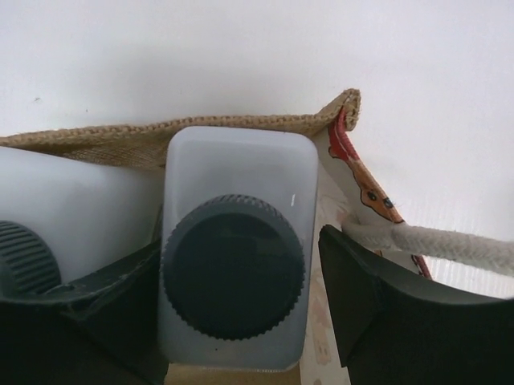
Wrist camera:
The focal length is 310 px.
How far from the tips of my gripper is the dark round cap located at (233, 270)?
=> I estimate 71 millimetres.
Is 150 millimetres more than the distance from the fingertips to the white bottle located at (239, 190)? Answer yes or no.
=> yes
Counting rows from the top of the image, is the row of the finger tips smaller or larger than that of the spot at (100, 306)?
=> The row number is smaller for the finger tips.
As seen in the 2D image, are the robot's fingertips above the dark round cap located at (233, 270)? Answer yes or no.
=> Yes.
